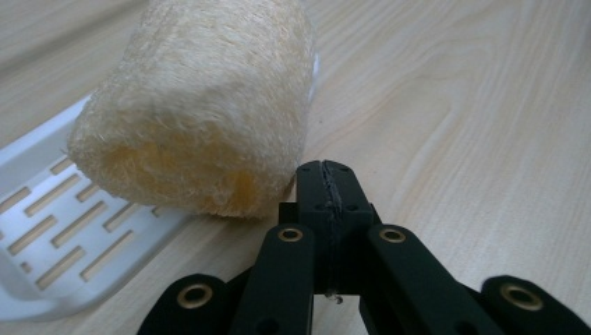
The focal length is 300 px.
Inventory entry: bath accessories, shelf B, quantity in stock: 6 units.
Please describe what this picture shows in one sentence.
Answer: A black gripper is positioned beside a pale, fibrous loofah that rests partly on a white slotted tray on a light wood-grain surface.
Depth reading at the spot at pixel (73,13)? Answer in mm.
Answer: 169 millimetres
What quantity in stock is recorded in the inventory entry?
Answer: 6 units
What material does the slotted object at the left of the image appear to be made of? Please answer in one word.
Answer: Plastic
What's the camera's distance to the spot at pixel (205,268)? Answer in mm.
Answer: 114 millimetres
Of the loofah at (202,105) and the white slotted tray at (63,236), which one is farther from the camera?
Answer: the white slotted tray
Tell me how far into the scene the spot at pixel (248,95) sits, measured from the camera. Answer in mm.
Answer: 79 millimetres
